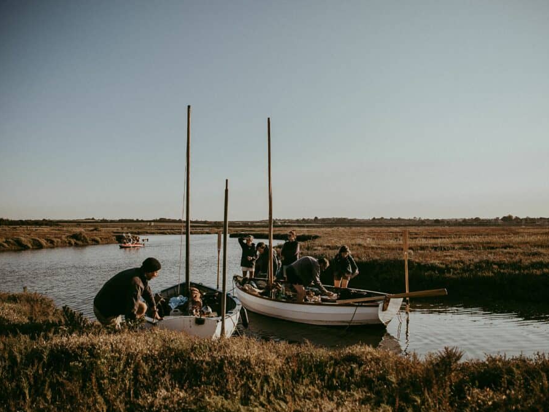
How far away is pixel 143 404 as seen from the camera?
18.6ft

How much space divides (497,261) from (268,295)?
51.0ft

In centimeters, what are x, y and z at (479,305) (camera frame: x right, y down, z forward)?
(963, 468, 1712)

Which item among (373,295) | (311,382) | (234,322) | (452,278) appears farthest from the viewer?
(452,278)

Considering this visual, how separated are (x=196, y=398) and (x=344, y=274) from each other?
1200 cm

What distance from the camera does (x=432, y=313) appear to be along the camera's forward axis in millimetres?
16087

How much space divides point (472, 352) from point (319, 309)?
5150 mm

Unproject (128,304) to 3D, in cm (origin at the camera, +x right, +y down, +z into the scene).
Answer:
(-350, 238, 892)

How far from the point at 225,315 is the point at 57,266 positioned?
2920cm

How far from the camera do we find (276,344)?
9275 mm

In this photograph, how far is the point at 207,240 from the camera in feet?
251

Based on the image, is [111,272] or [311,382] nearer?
[311,382]

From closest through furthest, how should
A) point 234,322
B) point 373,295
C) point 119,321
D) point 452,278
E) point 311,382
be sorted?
point 311,382 < point 119,321 < point 234,322 < point 373,295 < point 452,278

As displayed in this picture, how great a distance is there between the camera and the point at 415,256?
2708 centimetres

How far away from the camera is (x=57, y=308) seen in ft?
52.4

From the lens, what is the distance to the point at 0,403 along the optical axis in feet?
19.2

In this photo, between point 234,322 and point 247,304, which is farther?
point 247,304

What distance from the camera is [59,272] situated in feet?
101

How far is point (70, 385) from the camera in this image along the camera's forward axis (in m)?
6.10

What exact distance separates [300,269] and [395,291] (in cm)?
922

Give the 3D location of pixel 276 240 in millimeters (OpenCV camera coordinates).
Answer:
(394, 7023, 73401)

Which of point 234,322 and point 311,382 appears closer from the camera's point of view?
point 311,382

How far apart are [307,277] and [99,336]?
8.26m
